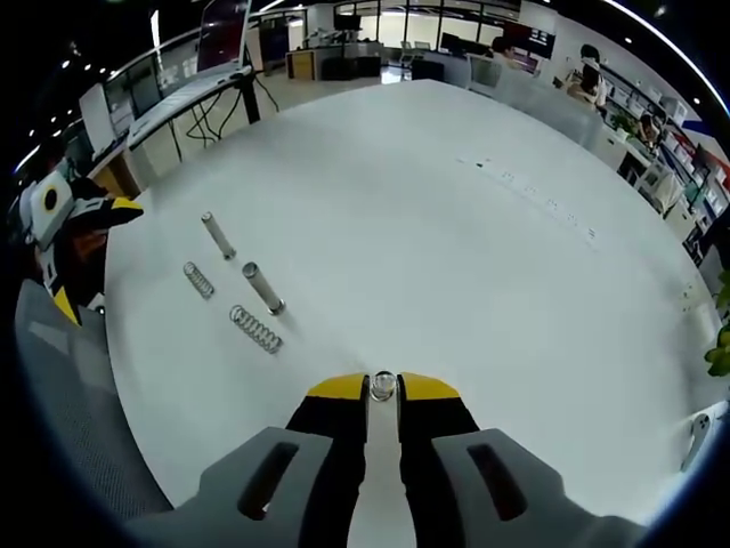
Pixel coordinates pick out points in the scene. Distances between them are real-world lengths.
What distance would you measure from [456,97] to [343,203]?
2.247ft

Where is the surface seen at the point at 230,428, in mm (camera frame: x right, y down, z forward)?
(-109, 121, 131)

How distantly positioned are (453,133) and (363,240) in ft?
1.154

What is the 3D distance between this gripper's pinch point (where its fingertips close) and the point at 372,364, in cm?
4.4

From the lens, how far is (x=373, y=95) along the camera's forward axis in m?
0.570

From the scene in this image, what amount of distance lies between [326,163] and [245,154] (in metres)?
0.178

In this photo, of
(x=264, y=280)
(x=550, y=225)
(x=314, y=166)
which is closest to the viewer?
(x=264, y=280)

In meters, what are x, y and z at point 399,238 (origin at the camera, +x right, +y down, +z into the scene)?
(0.026, -0.032, 0.240)

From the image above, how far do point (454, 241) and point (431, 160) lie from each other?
0.557 ft

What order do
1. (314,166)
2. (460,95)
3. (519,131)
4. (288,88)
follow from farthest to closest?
(288,88)
(460,95)
(519,131)
(314,166)

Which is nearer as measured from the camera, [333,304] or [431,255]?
[333,304]

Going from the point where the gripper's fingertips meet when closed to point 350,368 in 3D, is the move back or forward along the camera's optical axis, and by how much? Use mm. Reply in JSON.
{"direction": "forward", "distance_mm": 41}

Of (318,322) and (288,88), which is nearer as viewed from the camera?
(318,322)

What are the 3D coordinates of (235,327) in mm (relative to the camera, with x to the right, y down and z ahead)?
(-120, 49, 180)

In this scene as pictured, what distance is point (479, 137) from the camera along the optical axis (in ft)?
1.365

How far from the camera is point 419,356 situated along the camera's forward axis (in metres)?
0.171

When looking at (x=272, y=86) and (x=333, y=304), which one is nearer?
(x=333, y=304)

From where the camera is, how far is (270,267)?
21.7 centimetres

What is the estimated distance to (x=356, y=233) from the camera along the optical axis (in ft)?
0.798

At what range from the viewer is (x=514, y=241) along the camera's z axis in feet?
0.795

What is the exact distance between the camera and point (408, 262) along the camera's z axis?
22.3 cm

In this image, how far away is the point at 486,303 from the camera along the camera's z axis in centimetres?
19.8

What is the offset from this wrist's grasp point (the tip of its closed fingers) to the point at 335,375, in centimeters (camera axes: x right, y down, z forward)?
(-3.2, 1.4, 3.7)

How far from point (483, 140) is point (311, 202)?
37.4 cm

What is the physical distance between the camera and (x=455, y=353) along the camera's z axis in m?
0.172

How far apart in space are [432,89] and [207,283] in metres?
0.885

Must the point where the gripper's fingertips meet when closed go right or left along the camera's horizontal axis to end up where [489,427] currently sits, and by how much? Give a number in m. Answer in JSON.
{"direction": "right", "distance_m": 0.082}
